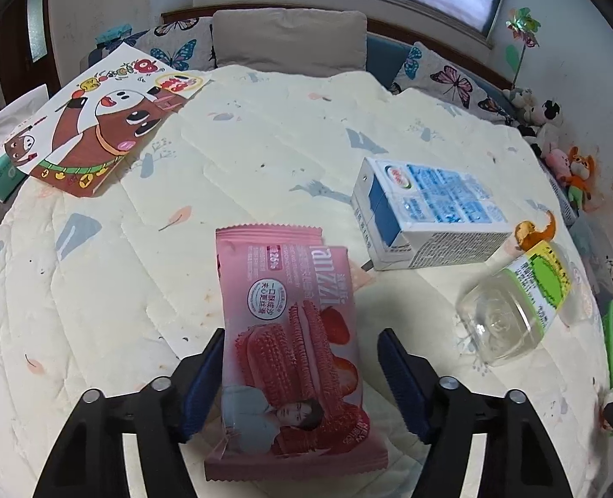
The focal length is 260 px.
Depth of the quilted cover at (104,300) from the viewer? Measure in mm.
124
Depth of the point at (377,55) from the viewer? Measure in mm.
831
Depth of the point at (295,390) from the viewer? Measure in mm.
85
